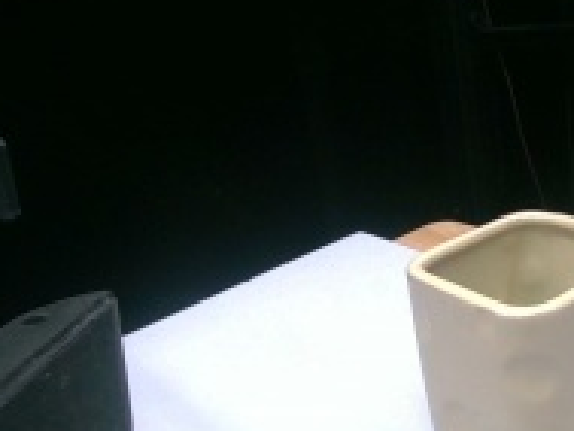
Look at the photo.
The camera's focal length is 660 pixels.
Q1. So how far away from us is the cup @ (539,362) in this picture?
A1. approx. 22 cm

Q2. How far does the spot at (557,226) lie from the point of view of this shot?
A2. approx. 29 cm

Q3. Figure out whether the spot at (405,171) or the spot at (135,341) is nearer the camera.
A3. the spot at (135,341)

Q4. Next, the distance between the spot at (557,59) and the cup @ (539,362).
A4. approx. 134 cm

Q5. Depth ordering question: the spot at (557,59) in front of the spot at (384,305) relative to the camera?
A5. no

Q6. How far do you reckon the spot at (384,305) is from the spot at (104,56)?
A6. approx. 87 cm

Q7. the depth at the spot at (104,56)?
A7. approx. 119 cm

Q8. What's the distance to the spot at (189,47) from the camera position?
A8. approx. 126 cm

